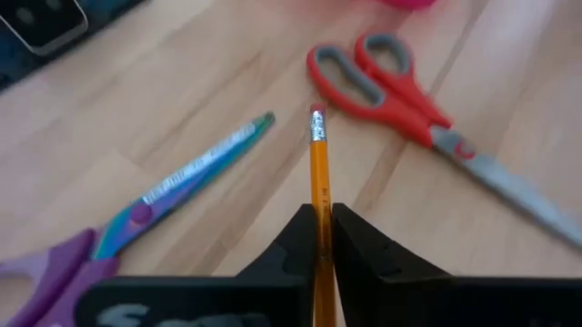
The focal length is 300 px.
Of the two, the spot at <79, 174> and the orange pencil at <317, 163>, the farther is the spot at <79, 174>.
The camera is separated from the spot at <52, 308> by 11.9 cm.
Along the camera's viewing axis, the spot at <173, 14> is 23.1 cm out.
Depth-wise, of the spot at <215, 267> and the spot at <287, 174>, the nearer is the spot at <215, 267>.
The spot at <231, 169> is at a depth of 16.2 cm.
